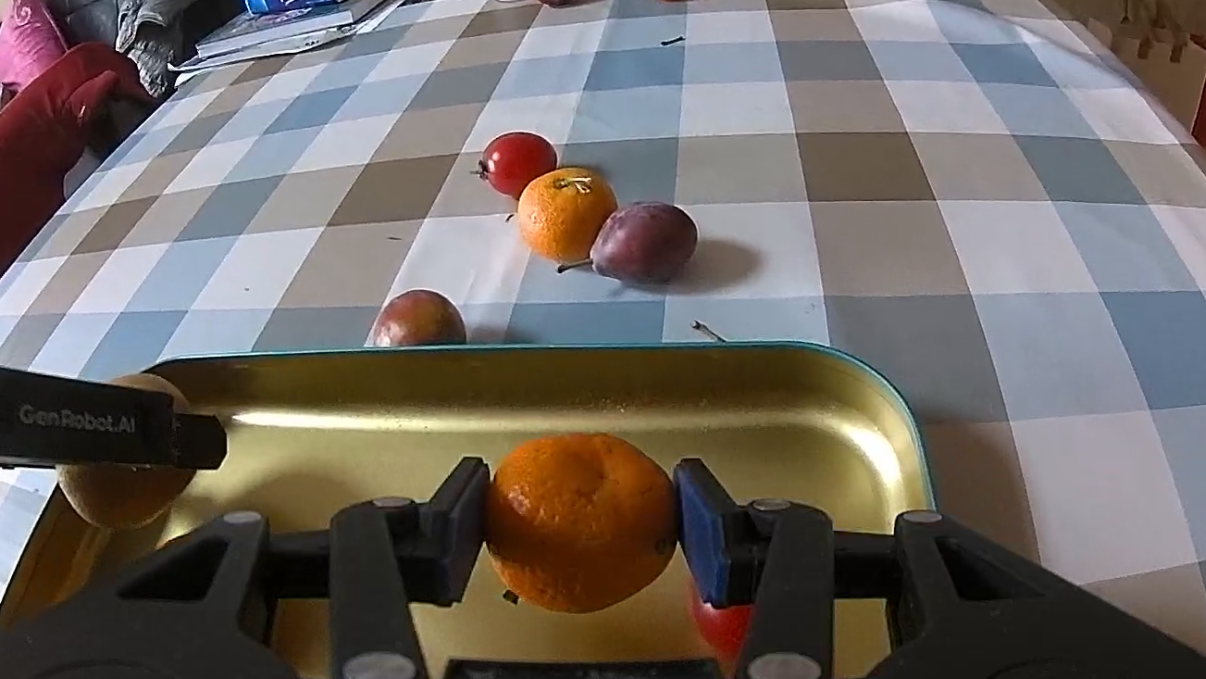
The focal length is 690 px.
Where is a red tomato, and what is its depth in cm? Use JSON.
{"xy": [514, 158], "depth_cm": 33.1}
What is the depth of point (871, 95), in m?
0.371
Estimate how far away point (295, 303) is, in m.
0.318
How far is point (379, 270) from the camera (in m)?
0.323
